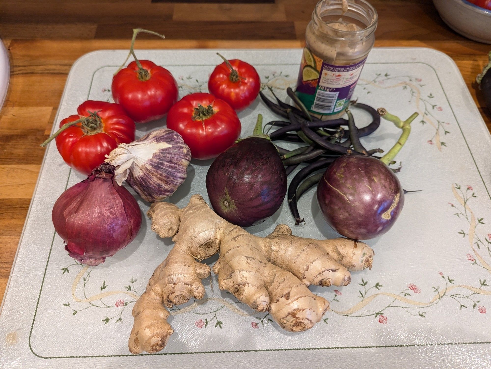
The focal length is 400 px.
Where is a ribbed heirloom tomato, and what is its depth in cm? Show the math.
Pixel: (92, 134)
Opposite edges: (61, 155), (125, 113)
Size in pixels = √((125 − 61)² + (155 − 113)²) = 77 px
Real size ≈ 6.9 cm
Distance = focal length × real size ÷ size in pixels = 400 × 6.9 ÷ 77 = 35.8 cm
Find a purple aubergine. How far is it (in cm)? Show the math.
Pixel: (247, 182)
Opposite edges: (231, 222), (264, 139)
Size in pixels = √((264 − 231)² + (222 − 139)²) = 89 px
Real size ≈ 7.5 cm
Distance = focal length × real size ÷ size in pixels = 400 × 7.5 ÷ 89 = 33.7 cm
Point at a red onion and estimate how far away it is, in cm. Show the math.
Pixel: (96, 217)
Opposite edges: (80, 262), (113, 167)
Size in pixels = √((113 − 80)² + (262 − 167)²) = 101 px
Real size ≈ 8.3 cm
Distance = focal length × real size ÷ size in pixels = 400 × 8.3 ÷ 101 = 32.9 cm
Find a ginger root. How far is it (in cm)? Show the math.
Pixel: (240, 271)
Opposite edges: (149, 279), (371, 261)
Size in pixels = √((371 − 149)² + (279 − 261)²) = 223 px
Real size ≈ 18.0 cm
Distance = focal length × real size ÷ size in pixels = 400 × 18.0 ÷ 223 = 32.3 cm
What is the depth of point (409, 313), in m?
0.34
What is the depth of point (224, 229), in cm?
33.7
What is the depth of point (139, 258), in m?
0.37
